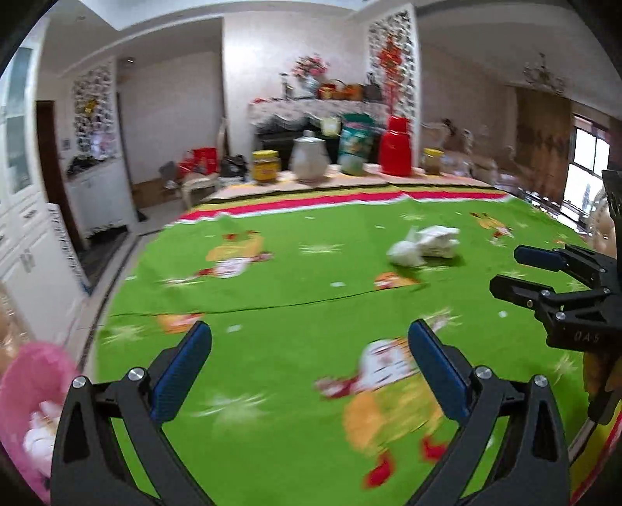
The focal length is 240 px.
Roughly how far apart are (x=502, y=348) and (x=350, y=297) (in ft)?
0.68

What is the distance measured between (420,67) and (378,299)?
8.486ft

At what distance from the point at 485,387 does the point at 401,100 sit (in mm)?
2837

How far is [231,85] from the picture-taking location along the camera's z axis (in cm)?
205.1

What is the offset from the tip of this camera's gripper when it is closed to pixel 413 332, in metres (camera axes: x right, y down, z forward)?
(0.051, 0.003, -0.023)

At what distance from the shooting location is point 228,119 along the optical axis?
88.18 inches

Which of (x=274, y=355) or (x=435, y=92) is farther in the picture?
(x=435, y=92)

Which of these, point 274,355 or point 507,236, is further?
point 507,236

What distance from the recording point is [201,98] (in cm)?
281.3

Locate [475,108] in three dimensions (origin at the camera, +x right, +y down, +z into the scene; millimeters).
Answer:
(3011, -2686, 2954)

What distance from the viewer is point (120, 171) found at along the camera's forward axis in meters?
2.19

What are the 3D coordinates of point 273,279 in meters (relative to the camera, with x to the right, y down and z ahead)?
(-0.052, 0.033, 0.334)

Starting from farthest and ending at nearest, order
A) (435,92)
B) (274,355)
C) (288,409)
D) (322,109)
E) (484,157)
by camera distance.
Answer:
(484,157)
(435,92)
(322,109)
(274,355)
(288,409)

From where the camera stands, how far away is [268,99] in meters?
2.16

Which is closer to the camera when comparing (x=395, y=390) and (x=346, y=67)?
(x=395, y=390)

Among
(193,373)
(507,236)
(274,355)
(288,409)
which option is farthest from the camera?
(507,236)

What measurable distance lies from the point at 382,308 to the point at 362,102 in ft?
9.02

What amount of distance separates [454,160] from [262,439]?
3.56m

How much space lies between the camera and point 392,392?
0.596 ft

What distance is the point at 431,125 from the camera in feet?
9.40

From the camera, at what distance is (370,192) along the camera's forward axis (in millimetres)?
656

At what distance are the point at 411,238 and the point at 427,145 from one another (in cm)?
331.7

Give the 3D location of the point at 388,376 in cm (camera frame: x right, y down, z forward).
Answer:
(7.4, 11.2, 19.7)

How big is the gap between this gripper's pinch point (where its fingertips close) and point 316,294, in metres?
0.17

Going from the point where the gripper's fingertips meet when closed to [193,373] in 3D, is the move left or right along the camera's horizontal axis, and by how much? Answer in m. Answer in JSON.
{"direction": "left", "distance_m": 0.051}

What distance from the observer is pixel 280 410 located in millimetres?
174

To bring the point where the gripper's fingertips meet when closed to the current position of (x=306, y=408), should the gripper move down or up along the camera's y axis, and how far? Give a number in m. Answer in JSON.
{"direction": "down", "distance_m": 0.095}
